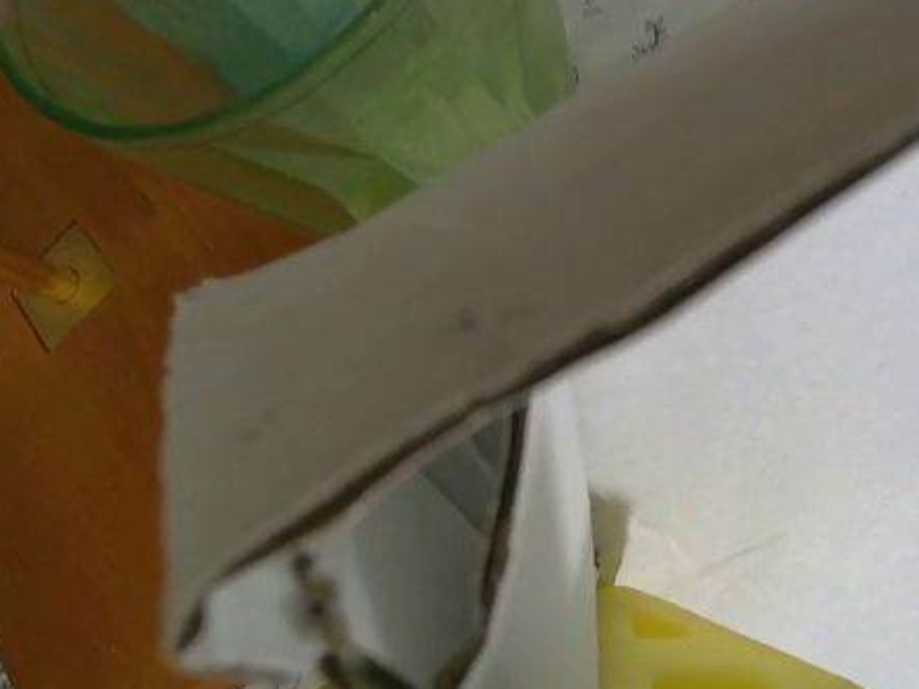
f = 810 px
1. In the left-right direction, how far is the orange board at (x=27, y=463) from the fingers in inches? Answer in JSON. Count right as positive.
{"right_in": -5.2}
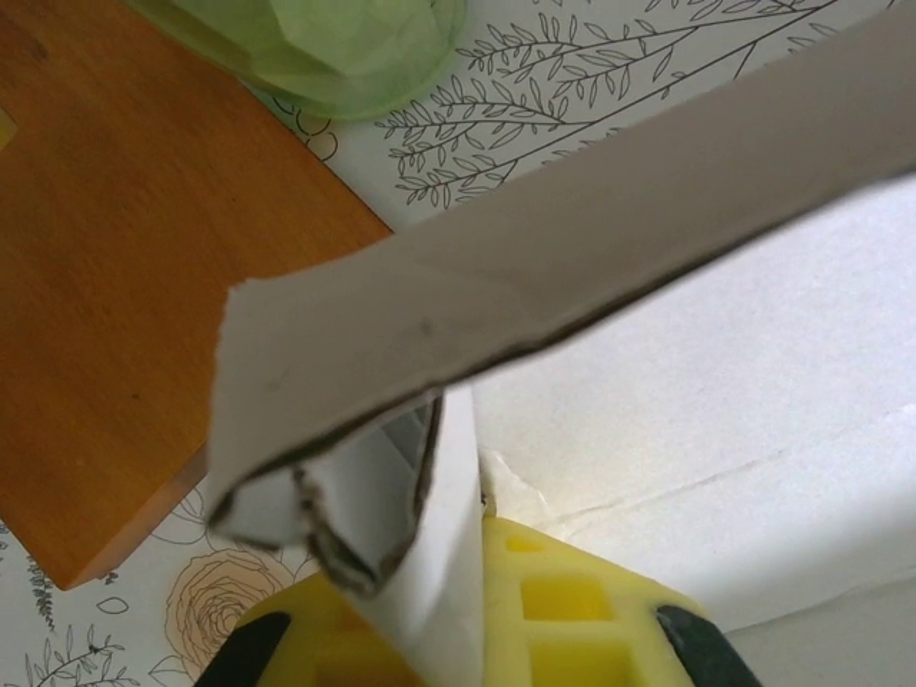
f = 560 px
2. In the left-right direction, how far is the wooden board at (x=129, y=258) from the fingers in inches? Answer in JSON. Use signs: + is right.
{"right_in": -3.3}
